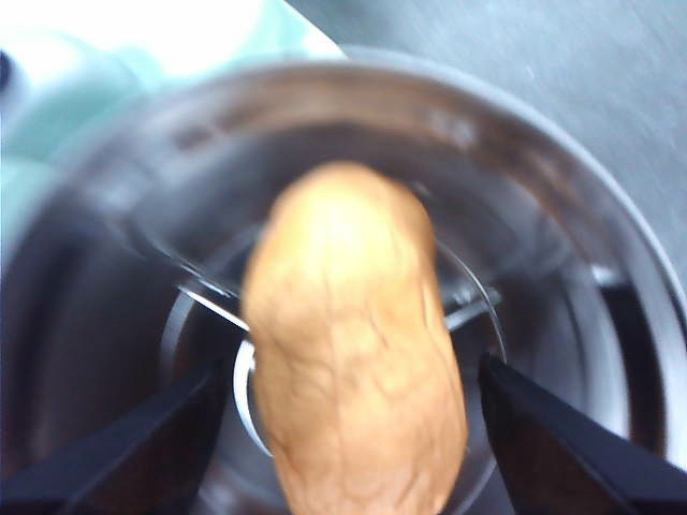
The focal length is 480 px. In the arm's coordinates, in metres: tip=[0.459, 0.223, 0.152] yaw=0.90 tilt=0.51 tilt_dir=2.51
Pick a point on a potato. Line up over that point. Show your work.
Potato: pixel (350, 322)
Spot straight below the gripper: (355, 372)
Error right in the image ≈ -0.001 m
Error up in the image ≈ 0.013 m
Image right, in the arm's axes = (cos(yaw), sin(yaw)) = (cos(0.90), sin(0.90)) = (0.622, 0.783)
Image up, in the arm's axes = (-sin(yaw), cos(yaw)) = (-0.783, 0.622)
Move = error right × image right + error up × image up = -0.001 × (0.622, 0.783) + 0.013 × (-0.783, 0.622) = (-0.011, 0.007) m
New position = tip + move = (0.459, 0.223) + (-0.011, 0.007) = (0.448, 0.230) m
Distance to move = √((-0.011)² + 0.007²) = 0.013 m
Already lined up (within 0.02 m)? 0.013 < 0.02, so yes
